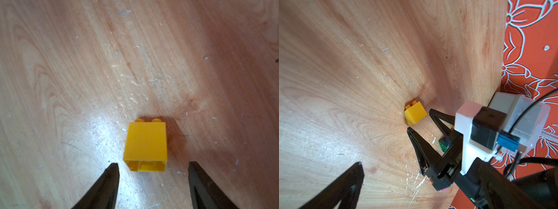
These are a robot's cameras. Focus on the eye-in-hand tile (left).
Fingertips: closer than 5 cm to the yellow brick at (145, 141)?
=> yep
